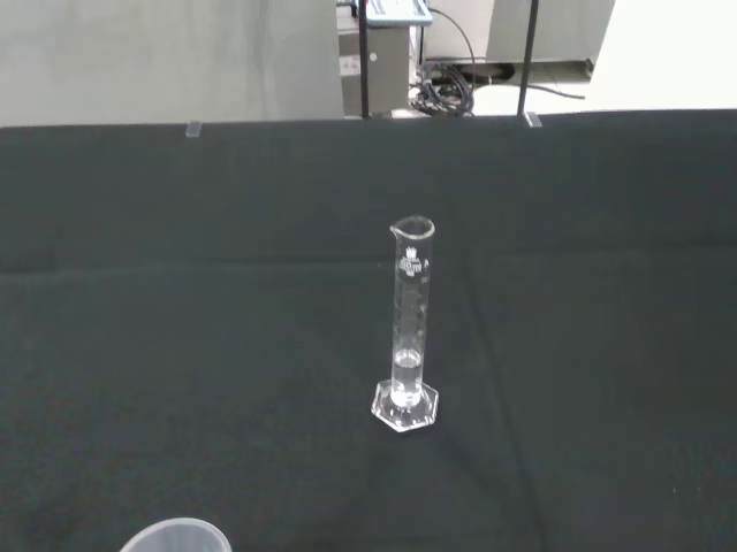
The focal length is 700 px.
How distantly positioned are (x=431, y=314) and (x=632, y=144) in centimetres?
47.1

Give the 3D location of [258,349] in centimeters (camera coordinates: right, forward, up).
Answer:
(-11.0, 68.2, -7.0)

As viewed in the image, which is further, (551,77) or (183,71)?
(551,77)

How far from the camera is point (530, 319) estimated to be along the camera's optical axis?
2.354 feet

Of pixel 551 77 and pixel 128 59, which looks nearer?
pixel 128 59

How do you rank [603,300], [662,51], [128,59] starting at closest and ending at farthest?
[603,300] < [662,51] < [128,59]

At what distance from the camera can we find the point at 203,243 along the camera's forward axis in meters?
0.81

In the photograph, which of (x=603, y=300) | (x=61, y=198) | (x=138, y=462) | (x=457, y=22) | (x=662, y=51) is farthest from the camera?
(x=457, y=22)

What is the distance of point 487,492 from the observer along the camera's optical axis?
561 millimetres

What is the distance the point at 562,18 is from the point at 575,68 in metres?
0.27

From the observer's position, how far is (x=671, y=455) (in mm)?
591

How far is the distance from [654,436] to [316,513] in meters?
0.29

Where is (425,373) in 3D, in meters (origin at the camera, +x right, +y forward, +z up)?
(0.050, 0.659, -0.090)

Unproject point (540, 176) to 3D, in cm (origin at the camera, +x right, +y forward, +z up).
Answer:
(22.3, 93.1, 13.3)

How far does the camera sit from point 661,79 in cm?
122.6

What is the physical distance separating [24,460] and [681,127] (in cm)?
94.4

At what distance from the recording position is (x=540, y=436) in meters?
0.60

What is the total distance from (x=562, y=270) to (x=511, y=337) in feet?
0.42

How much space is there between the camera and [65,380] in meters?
0.65

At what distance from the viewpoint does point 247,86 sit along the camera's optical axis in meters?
1.87

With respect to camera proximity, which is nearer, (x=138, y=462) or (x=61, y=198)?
(x=138, y=462)

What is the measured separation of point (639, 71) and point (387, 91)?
1.17 m

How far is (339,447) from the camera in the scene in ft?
1.95
